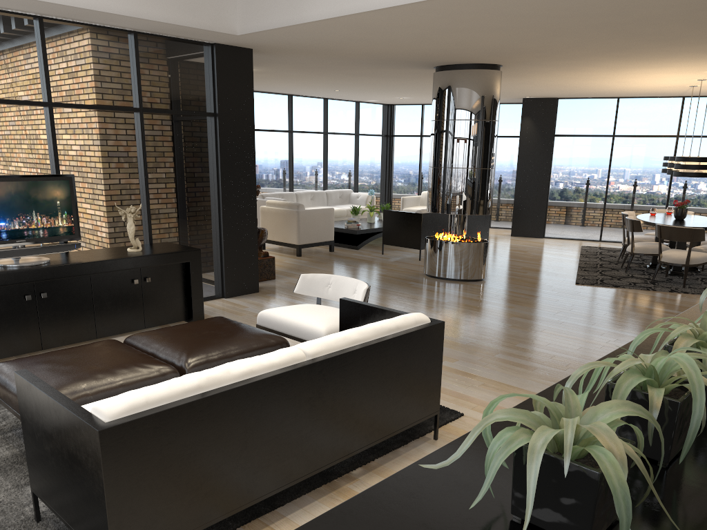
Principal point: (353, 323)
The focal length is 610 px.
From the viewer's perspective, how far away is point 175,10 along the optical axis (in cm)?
540

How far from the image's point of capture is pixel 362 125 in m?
13.8

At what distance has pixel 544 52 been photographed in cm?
656

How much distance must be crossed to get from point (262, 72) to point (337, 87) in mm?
2168

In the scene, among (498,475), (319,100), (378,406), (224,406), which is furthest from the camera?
(319,100)

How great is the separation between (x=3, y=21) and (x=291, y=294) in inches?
150

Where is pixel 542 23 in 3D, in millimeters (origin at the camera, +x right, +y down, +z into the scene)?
(1580, -2514, 5101)

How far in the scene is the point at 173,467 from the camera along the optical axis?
7.67 ft

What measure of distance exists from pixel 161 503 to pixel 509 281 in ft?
22.0

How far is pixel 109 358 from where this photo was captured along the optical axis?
11.8 ft

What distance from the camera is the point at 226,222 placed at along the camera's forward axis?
688 cm

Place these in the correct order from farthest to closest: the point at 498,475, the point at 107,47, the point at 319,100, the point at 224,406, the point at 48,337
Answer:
the point at 319,100 → the point at 107,47 → the point at 48,337 → the point at 224,406 → the point at 498,475

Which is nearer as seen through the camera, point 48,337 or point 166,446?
point 166,446

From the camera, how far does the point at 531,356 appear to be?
5.26 meters

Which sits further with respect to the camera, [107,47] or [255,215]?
[255,215]

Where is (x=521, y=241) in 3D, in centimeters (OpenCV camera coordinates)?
(335, -164, 1213)

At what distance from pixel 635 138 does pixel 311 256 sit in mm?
6716

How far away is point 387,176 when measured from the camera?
14.7 meters

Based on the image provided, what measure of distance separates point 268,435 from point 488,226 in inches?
359

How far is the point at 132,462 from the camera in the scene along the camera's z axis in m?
2.20

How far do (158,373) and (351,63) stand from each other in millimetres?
5560

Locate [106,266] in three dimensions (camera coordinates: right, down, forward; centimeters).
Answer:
(-213, -49, 527)

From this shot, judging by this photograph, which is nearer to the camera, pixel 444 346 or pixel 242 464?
pixel 242 464
